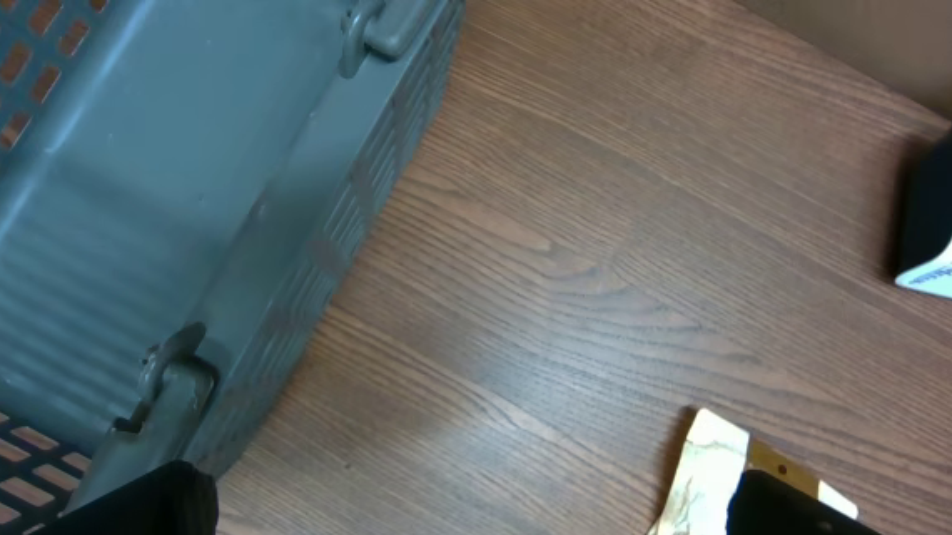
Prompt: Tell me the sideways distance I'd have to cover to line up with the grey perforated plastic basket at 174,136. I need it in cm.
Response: Left by 21.3 cm.

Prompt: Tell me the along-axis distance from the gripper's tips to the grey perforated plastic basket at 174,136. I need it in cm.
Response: ~33.4 cm.

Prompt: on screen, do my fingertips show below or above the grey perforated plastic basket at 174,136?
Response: Below.

